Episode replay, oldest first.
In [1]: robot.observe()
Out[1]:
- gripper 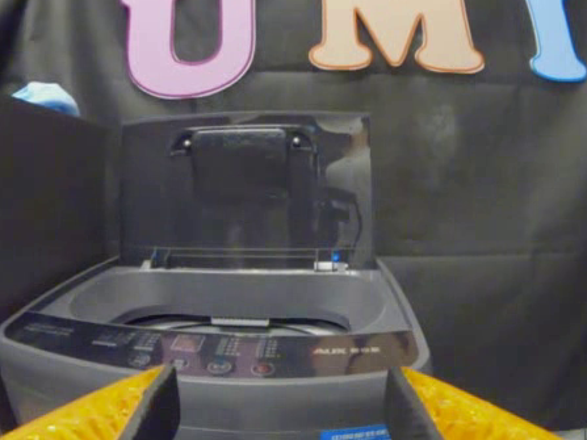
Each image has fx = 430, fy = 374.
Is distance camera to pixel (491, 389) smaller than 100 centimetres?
Yes.
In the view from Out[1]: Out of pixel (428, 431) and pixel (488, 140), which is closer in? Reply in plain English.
Pixel (428, 431) and pixel (488, 140) differ in depth, and the closer of them is pixel (428, 431).
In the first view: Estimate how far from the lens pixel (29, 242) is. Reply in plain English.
Seen from the camera, pixel (29, 242) lies at a depth of 39.5 centimetres.
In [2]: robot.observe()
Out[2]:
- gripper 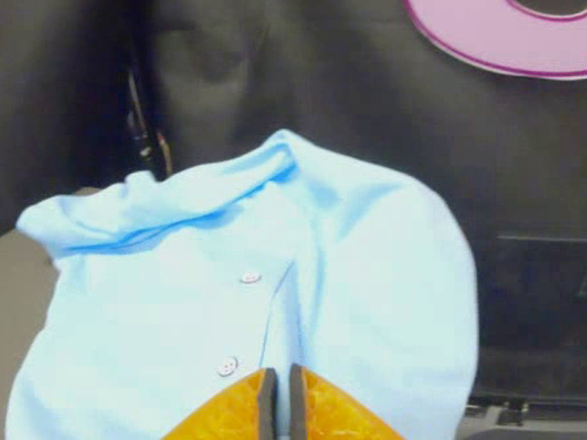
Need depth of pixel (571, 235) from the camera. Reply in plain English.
The z-distance from the camera to pixel (571, 235) is 43.9 centimetres.
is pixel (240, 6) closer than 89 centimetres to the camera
Yes.
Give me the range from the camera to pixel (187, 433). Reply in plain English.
By my estimate, pixel (187, 433) is 9.7 centimetres from the camera.
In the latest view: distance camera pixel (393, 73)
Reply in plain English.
The picture puts pixel (393, 73) at a depth of 43.4 centimetres.
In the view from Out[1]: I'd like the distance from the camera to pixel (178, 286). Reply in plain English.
In camera coordinates, pixel (178, 286) has a depth of 49.9 centimetres.
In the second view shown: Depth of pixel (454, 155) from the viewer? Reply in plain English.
The camera sees pixel (454, 155) at a depth of 46.0 centimetres.
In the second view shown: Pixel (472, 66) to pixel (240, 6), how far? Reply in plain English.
Pixel (472, 66) and pixel (240, 6) are 26.8 centimetres apart.
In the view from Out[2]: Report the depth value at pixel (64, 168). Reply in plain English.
Seen from the camera, pixel (64, 168) lies at a depth of 43.8 centimetres.
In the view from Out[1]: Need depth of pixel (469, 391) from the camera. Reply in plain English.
Seen from the camera, pixel (469, 391) lies at a depth of 76.6 centimetres.
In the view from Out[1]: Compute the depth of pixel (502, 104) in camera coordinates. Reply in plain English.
In camera coordinates, pixel (502, 104) has a depth of 70.1 centimetres.
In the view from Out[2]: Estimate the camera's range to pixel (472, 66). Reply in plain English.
Measured from the camera, pixel (472, 66) is 38.7 centimetres away.
